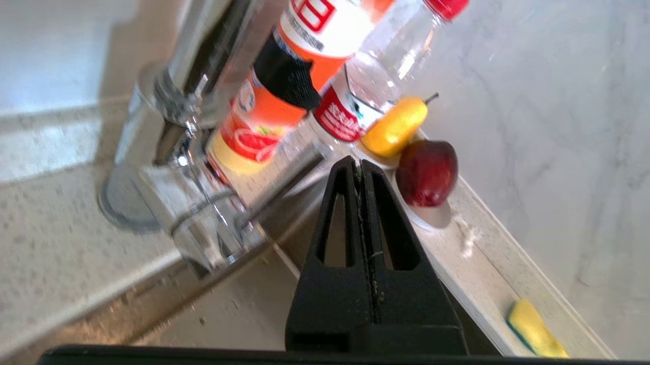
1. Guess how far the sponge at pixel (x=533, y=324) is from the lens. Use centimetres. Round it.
40cm
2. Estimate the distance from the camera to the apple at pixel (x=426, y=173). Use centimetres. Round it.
39cm
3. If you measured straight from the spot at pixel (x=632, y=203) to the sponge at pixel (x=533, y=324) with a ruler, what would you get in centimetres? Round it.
18cm
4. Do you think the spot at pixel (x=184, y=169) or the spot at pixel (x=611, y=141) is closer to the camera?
The spot at pixel (x=184, y=169)
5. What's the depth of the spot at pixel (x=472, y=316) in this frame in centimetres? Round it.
39cm
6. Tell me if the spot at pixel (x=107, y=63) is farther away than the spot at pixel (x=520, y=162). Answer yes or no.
No
